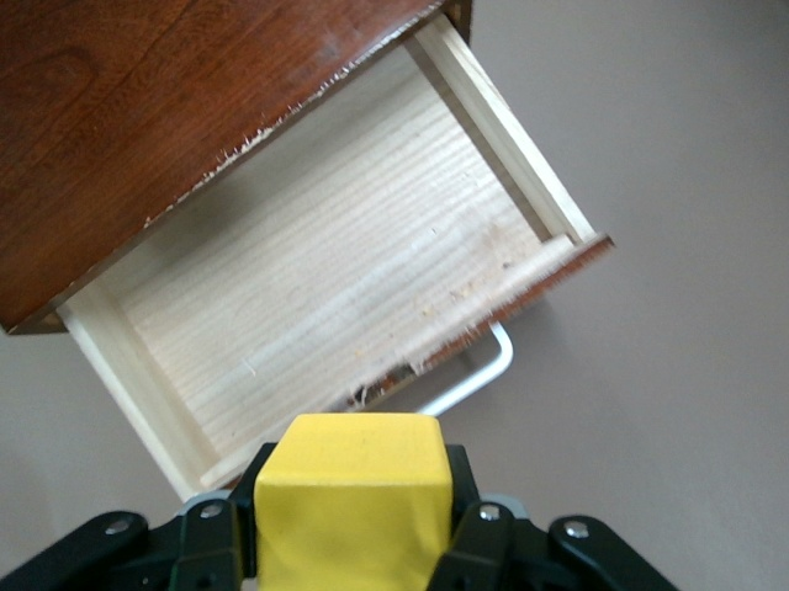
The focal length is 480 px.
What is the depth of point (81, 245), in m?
0.281
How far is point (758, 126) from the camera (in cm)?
44.7
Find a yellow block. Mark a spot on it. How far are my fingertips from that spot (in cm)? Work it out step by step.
Where the fingertips would meet: at (366, 470), depth: about 16.4 cm
Yellow block: at (354, 486), depth: about 11.6 cm
Forward = object depth - fingertip depth = 11.6 - 16.4 = -4.8 cm
Right of the fingertips: about 0.0 cm
Down from the fingertips: about -1.4 cm
Distance = sqrt(forward^2 + right^2 + down^2) = sqrt((-4.8)^2 + 0.0^2 + (-1.4)^2) = 5.0 cm
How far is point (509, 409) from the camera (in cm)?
46.2
